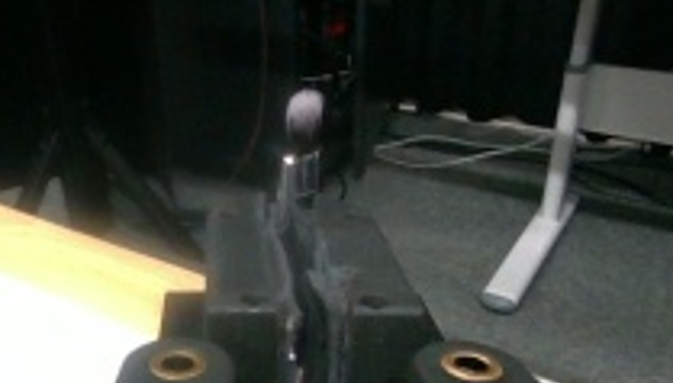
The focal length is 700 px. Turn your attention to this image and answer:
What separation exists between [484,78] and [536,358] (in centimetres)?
106.3

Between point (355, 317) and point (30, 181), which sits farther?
point (30, 181)

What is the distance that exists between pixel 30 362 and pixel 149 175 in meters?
1.254

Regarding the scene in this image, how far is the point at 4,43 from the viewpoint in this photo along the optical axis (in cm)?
145.9

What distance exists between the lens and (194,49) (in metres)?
1.574

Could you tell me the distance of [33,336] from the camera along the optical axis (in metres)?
0.444

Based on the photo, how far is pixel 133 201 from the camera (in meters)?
1.579

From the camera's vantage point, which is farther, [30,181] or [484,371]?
[30,181]

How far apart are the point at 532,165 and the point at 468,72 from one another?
14.63 inches

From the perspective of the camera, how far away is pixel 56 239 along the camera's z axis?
0.579m

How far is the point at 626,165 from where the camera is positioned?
2002mm

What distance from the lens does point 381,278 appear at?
8.7 cm

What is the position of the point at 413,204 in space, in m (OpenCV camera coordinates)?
(0.190, 0.036, 1.877)

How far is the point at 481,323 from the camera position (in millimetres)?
1465

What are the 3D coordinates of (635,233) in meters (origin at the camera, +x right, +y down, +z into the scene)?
(0.679, 0.101, 1.757)

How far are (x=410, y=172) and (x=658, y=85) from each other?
2.192 feet

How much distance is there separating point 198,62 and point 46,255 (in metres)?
1.098

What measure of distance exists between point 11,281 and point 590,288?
1.326 m

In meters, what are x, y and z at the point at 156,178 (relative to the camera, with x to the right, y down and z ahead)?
(-0.431, -0.031, 1.627)

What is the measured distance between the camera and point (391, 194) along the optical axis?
6.272 feet
